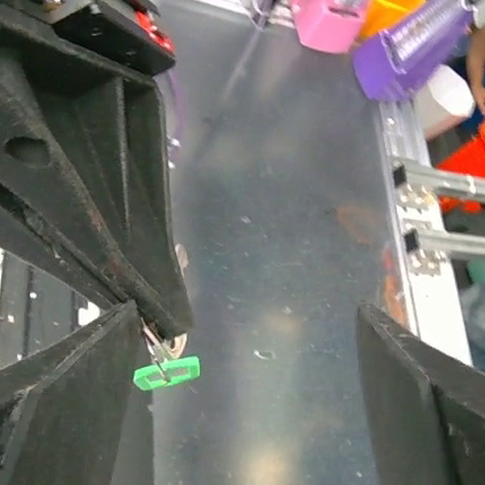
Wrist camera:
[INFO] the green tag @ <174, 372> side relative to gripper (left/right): left
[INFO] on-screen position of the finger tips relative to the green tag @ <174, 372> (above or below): above
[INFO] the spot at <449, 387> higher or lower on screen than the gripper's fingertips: lower
